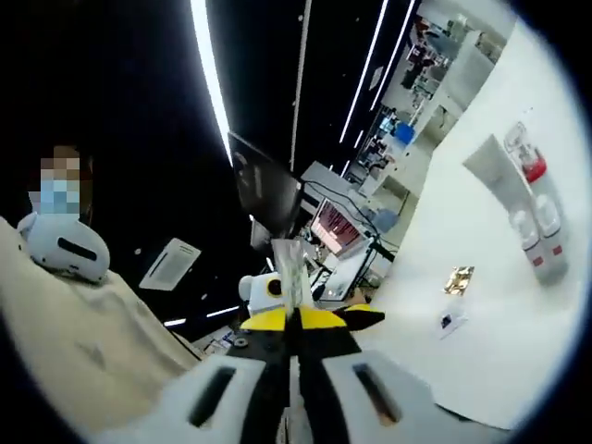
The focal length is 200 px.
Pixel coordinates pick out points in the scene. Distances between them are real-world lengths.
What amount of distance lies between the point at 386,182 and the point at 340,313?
3972 mm

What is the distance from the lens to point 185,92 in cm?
137.4

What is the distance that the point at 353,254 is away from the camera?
2.604 ft

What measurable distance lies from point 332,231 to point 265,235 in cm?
90.1

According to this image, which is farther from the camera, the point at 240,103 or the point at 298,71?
the point at 298,71

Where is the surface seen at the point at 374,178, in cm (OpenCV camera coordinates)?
(169.2, -92.6, 380.3)

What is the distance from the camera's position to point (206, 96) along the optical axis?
1600mm

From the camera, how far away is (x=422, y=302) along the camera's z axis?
348 mm

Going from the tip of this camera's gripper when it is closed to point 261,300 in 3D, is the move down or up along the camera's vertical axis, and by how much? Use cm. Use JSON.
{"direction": "down", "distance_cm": 4.8}

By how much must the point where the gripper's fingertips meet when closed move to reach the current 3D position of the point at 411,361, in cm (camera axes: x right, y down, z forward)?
(20.5, 20.3, 11.3)

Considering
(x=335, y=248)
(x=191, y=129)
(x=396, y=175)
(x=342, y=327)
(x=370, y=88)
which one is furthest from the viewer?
(x=370, y=88)

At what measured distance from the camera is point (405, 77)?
9.976ft

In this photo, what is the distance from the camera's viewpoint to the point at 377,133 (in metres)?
4.77

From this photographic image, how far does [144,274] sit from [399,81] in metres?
6.62

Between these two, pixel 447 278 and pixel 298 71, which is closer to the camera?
pixel 447 278

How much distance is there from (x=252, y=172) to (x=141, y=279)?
9.154ft

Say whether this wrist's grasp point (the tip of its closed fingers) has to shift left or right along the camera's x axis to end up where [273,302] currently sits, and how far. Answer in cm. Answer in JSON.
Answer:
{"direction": "left", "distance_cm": 3.9}

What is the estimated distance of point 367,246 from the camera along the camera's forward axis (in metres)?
0.68

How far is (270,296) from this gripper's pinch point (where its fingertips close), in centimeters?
13.2

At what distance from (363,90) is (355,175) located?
251.5cm

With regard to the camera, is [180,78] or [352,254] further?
[180,78]

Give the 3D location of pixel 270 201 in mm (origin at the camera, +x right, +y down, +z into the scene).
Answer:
(-98, -86, 806)

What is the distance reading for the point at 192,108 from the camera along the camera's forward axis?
158.4 centimetres

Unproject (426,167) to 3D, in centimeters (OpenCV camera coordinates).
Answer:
(190.5, -77.5, 224.4)

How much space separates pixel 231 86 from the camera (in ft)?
5.97

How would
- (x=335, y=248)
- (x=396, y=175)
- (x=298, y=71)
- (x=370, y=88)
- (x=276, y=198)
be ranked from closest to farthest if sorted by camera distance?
(x=276, y=198) < (x=335, y=248) < (x=298, y=71) < (x=396, y=175) < (x=370, y=88)

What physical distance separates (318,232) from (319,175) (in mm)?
4357
